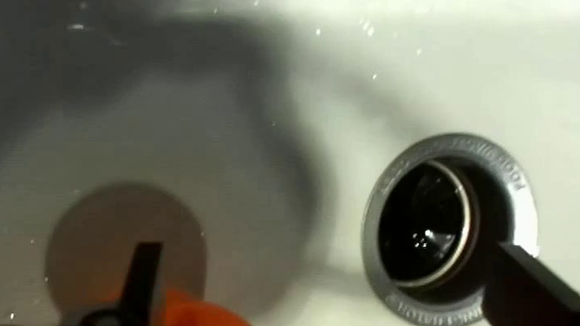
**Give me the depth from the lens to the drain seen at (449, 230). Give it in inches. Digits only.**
14.8

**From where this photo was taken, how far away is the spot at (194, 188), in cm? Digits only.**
29.7

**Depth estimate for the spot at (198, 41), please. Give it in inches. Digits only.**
11.6

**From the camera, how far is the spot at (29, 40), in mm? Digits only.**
264

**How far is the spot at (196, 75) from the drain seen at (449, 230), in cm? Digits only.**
18.4

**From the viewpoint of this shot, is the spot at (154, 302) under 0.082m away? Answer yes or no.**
No.

